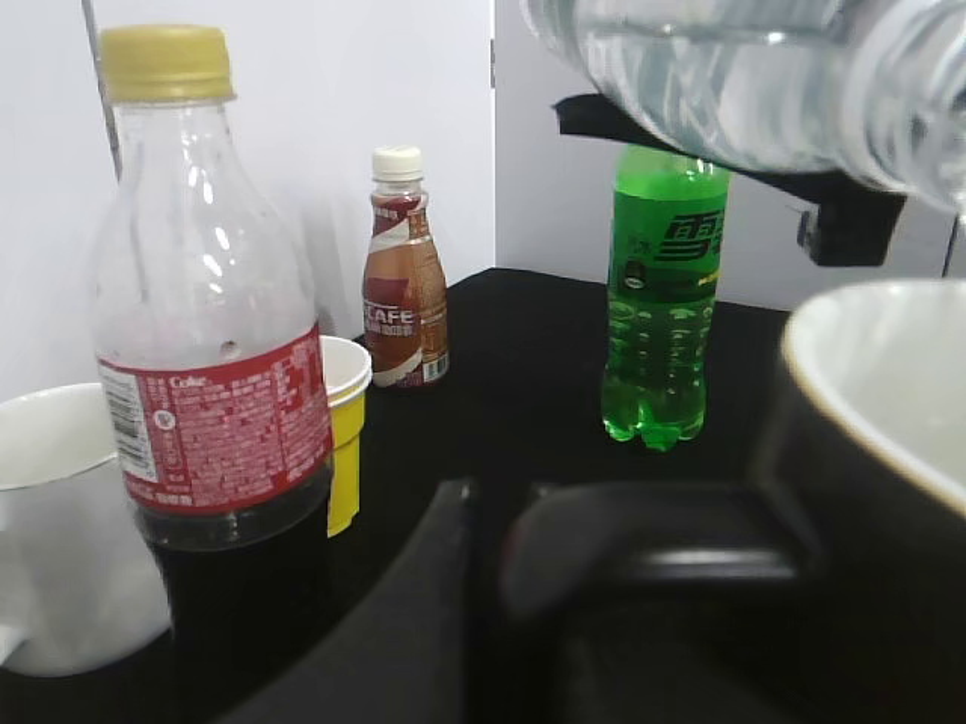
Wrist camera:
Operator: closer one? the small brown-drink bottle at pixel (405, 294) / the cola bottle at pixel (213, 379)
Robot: The closer one is the cola bottle.
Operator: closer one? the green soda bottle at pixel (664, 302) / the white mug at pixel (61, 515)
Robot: The closer one is the white mug.
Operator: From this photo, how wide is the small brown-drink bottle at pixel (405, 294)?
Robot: Maybe 5.1 cm.
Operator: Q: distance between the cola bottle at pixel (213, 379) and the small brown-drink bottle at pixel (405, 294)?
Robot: Looks like 29.0 cm.
